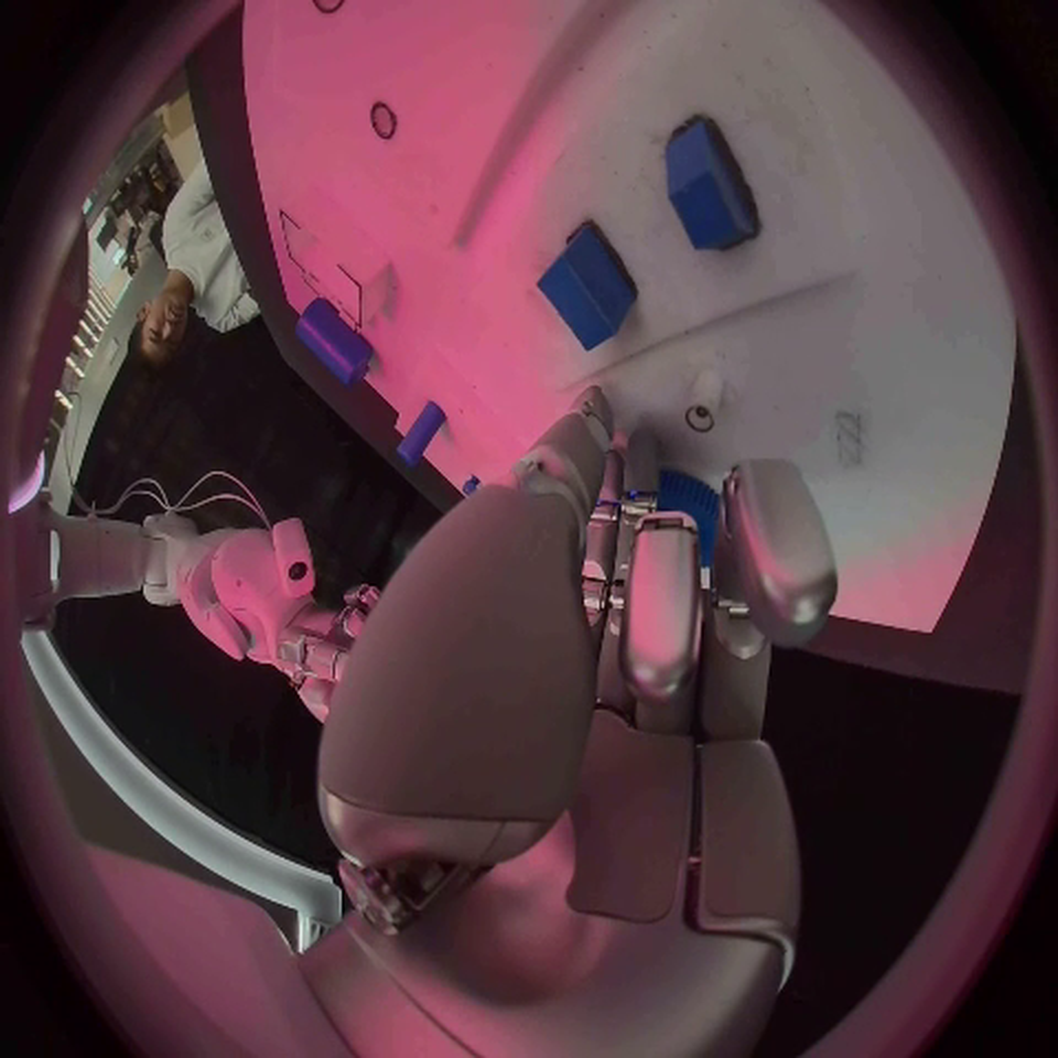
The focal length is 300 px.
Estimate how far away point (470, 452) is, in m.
0.231
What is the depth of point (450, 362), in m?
0.156
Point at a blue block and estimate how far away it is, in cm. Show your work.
Location: (589, 285)
Edge pixels: (563, 251), (619, 325)
Span in the image = √((619 − 563)² + (325 − 251)²) = 93 px
Actual span ≈ 2.0 cm
Distance = focal length × actual span / span in the image = 300 × 2.0 / 93 = 6.5 cm
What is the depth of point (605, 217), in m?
0.058
